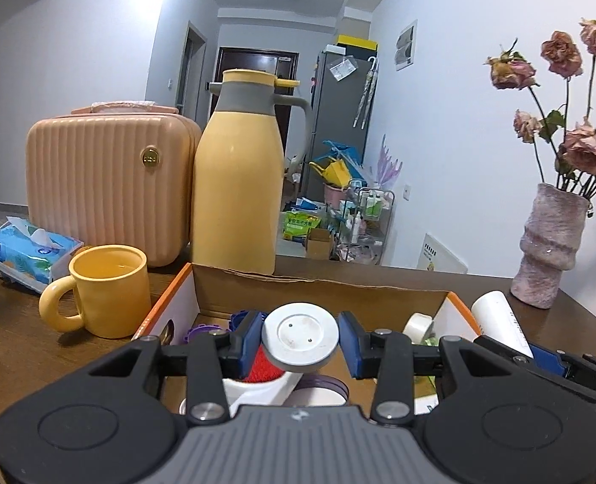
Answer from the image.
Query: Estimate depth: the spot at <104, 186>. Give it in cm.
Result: It's roughly 40.3 centimeters from the lens.
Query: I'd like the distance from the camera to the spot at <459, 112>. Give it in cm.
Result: Approximately 125.7 centimeters.
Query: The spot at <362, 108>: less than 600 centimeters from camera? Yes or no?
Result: Yes
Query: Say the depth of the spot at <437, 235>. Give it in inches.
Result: Around 56.4 inches.
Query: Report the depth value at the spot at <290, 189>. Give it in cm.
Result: Somewhere near 375.3 centimeters.
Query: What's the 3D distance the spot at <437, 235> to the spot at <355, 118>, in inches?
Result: The distance is about 71.1 inches.
